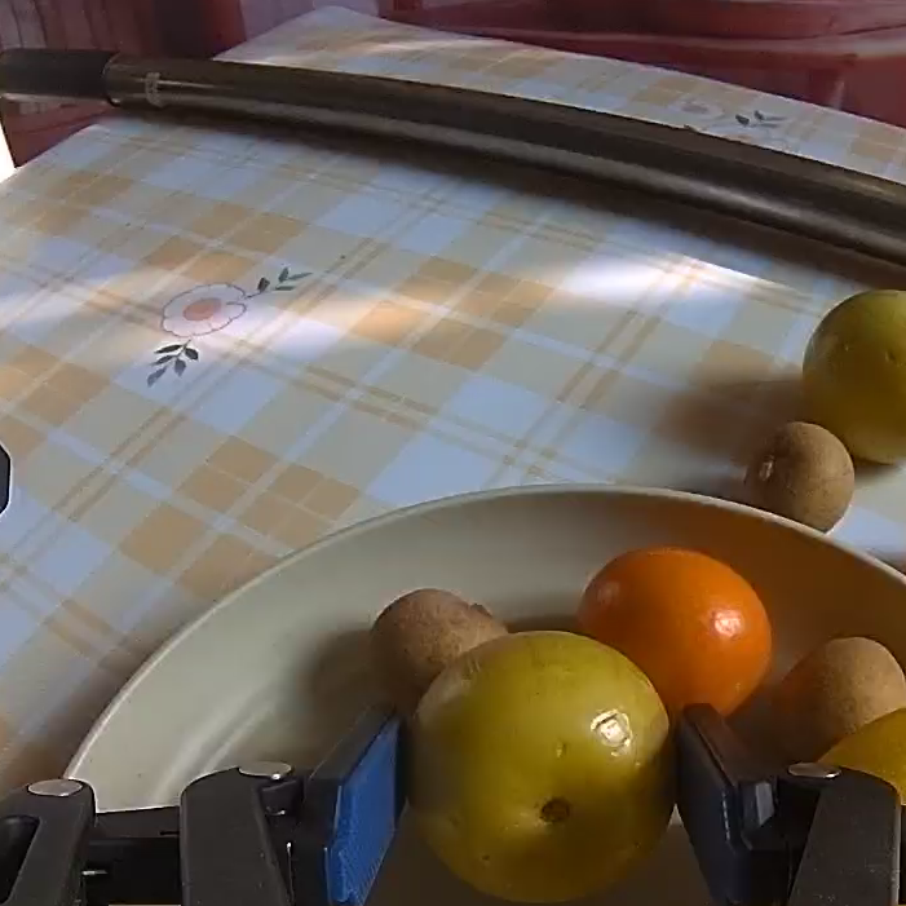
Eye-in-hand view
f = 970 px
the yellow-green round fruit located at [538, 748] broader than 3 in
(yes/no)
Answer: No.
I need to know which is nearer the camera, the plate located at [273, 672] or the yellow-green round fruit located at [538, 748].
Answer: yellow-green round fruit
